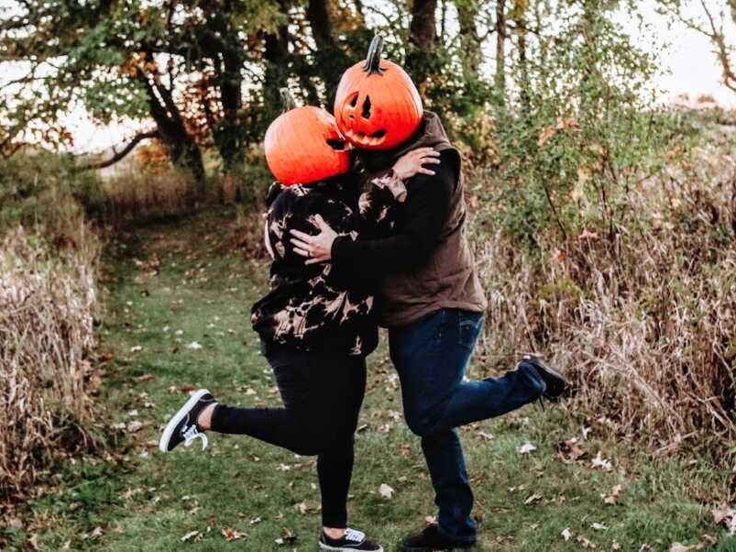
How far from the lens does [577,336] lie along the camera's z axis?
18.7 feet

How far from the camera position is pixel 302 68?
12.3 metres

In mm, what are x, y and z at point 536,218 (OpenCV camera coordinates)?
(1419, -482, 6775)

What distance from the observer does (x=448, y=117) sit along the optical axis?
11592 millimetres

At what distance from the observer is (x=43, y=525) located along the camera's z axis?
14.9ft

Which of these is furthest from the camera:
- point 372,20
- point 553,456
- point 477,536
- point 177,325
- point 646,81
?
point 372,20

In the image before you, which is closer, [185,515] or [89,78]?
[185,515]

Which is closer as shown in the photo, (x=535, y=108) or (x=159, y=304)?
(x=535, y=108)

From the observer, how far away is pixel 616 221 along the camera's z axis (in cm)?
597

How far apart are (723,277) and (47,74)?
29.8 ft

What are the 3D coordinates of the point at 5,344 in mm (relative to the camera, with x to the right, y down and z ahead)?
(-2553, 480, 5668)

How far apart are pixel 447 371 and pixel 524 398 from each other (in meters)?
0.37

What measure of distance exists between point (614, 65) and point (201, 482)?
4.29 meters

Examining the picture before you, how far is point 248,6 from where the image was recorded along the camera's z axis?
11.3m

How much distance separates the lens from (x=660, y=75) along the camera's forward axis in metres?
6.23

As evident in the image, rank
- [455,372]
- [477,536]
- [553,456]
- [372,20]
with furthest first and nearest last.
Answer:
[372,20]
[553,456]
[477,536]
[455,372]

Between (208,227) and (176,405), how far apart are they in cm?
773

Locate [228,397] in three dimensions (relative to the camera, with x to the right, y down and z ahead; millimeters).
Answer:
(-1149, 1001, 6643)

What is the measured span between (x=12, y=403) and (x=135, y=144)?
40.3 feet

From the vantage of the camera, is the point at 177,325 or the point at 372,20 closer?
the point at 177,325

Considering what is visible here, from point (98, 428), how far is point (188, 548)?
1760 millimetres

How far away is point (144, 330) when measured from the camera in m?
8.55

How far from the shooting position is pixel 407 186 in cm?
325
